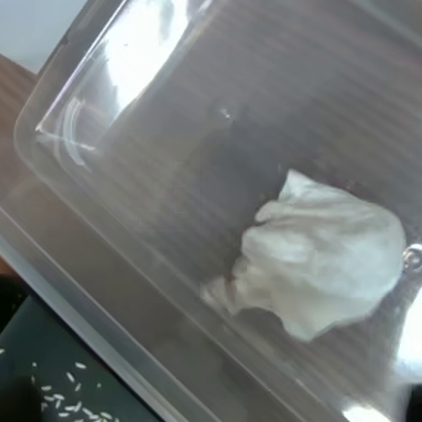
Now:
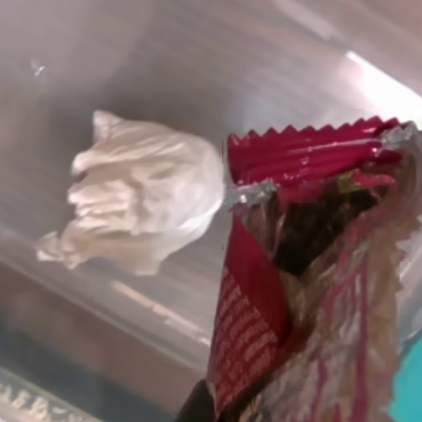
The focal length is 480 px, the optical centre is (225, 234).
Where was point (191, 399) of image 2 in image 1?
on the gripper
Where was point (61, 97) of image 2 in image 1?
[237, 143]
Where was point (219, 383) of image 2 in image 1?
on the gripper
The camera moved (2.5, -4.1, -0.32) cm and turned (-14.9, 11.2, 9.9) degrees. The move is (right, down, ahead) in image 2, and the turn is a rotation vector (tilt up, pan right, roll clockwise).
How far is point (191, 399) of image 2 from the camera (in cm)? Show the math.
Match in image 1: it moves with the camera, so can't triangulate
Depth by eye ≈ 8.3 cm
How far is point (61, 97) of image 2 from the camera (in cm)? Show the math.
Match in image 1: (237, 143)
Lens distortion: small
With the camera's turn undone = (237, 143) rotated by (14.9, -11.2, -9.9) degrees = (110, 9)
Parallax in y = 9 − 97 = -88 px
Pixels from centre = 9 − 234 = -225 px
Depth = (focal length × move down − pixels from centre × move ahead) / parallax = (480 × (-4.1) − (-225) × (-0.32)) / (-88) = (-1968 − 72) / (-88) = -2040 / (-88) = 23.2 cm
